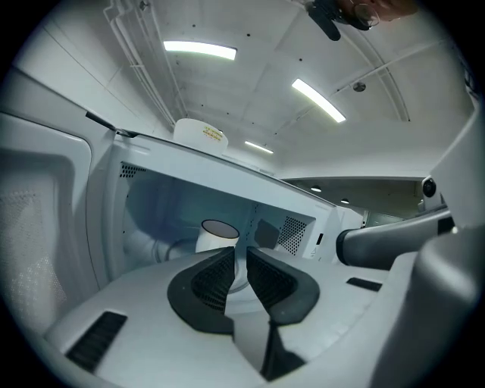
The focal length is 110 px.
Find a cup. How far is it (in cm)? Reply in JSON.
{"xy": [214, 237], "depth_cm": 17.5}
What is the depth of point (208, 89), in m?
2.850
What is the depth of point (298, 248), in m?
0.184
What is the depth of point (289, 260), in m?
0.076
